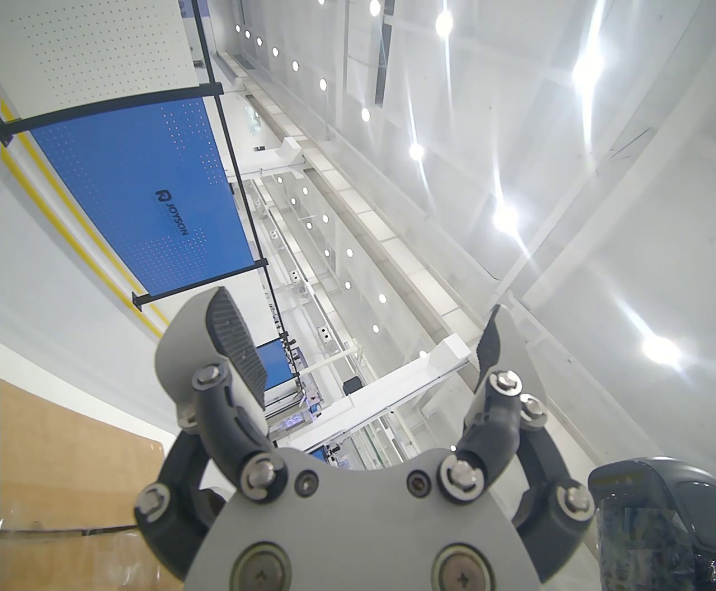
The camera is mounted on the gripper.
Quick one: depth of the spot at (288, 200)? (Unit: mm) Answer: Maybe 10221 mm.
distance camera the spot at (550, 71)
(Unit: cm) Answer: Its depth is about 362.8 cm.
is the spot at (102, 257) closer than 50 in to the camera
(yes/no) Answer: no
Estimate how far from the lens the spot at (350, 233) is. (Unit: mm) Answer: Depth: 8271 mm.
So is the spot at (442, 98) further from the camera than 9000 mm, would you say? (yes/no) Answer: no
